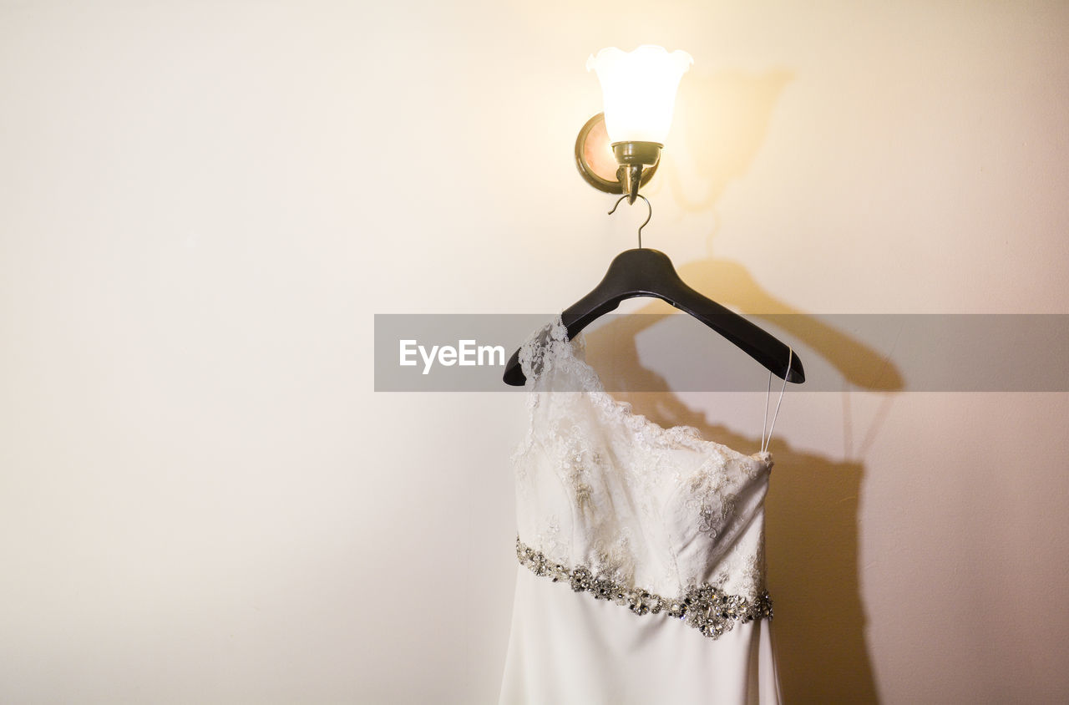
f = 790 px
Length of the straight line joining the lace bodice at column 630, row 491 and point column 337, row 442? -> Looks like 1.6 feet.
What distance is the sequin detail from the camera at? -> Approximately 3.6 feet.
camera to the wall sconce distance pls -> I'd say 3.7 feet.
